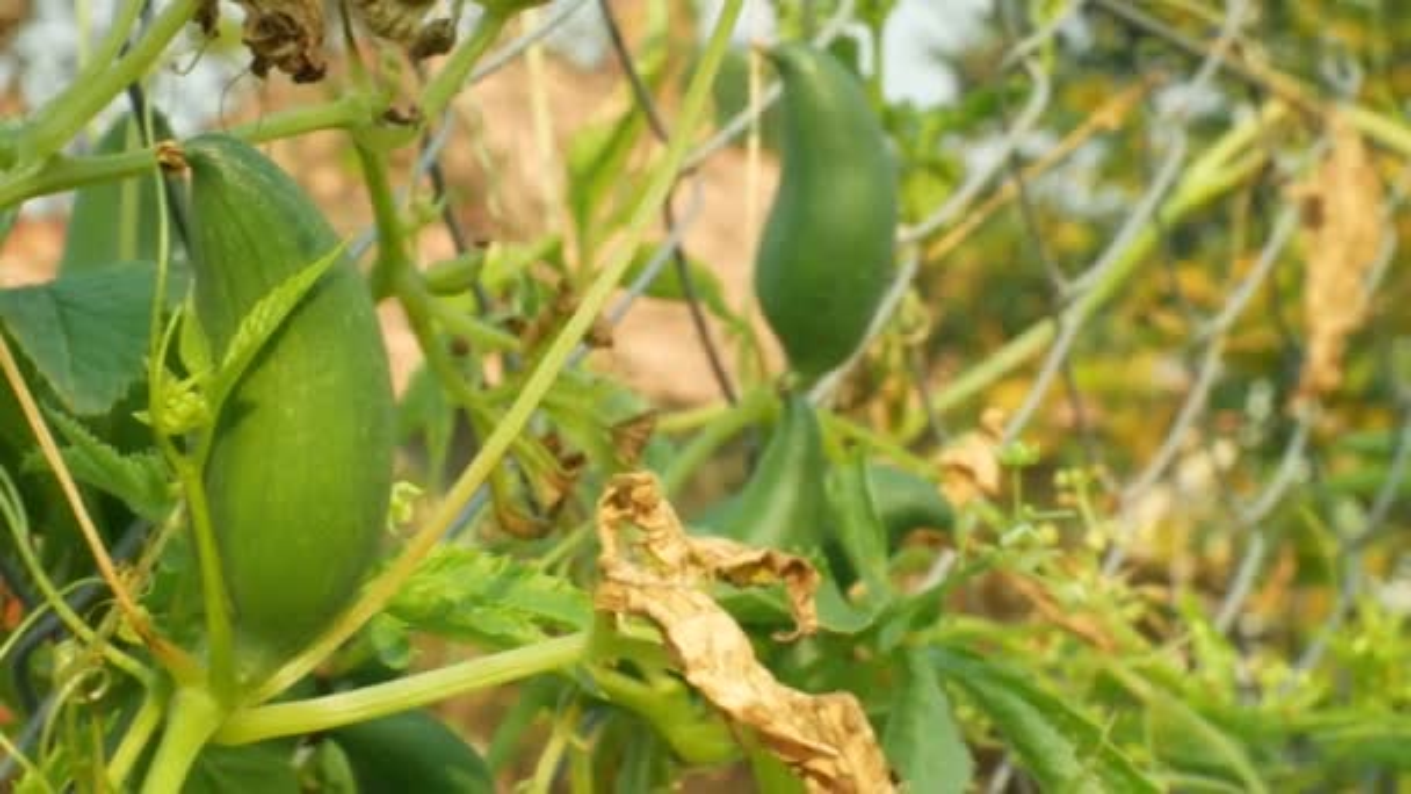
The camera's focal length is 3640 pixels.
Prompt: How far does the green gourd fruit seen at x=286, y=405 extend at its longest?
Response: close to 10.7 centimetres

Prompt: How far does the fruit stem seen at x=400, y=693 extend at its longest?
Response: close to 8.5 centimetres

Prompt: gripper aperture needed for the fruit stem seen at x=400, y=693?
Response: Probably around 0.7 centimetres.

